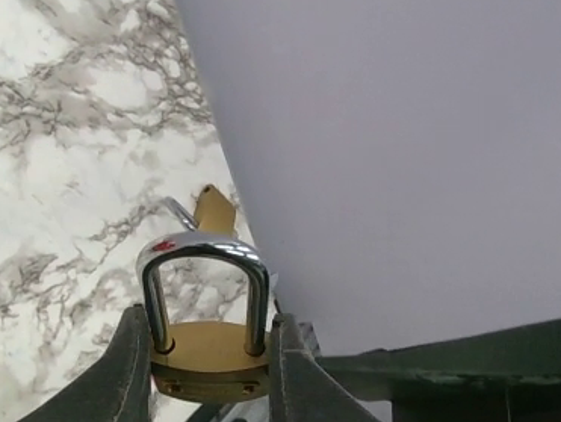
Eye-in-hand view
When you look at this photo, can you tell me which of the two, point x=41, y=156 or point x=555, y=204, is positioned farther away from the camera that took it?
A) point x=41, y=156
B) point x=555, y=204
Answer:
B
distance camera point x=312, y=409
A) 3.3 inches
B) 1.5 inches
C) 15.4 inches
D) 7.1 inches
Answer:
A
Point x=416, y=162 is how far from the camera?
A) 27.0 inches
B) 17.3 inches
Answer:
A
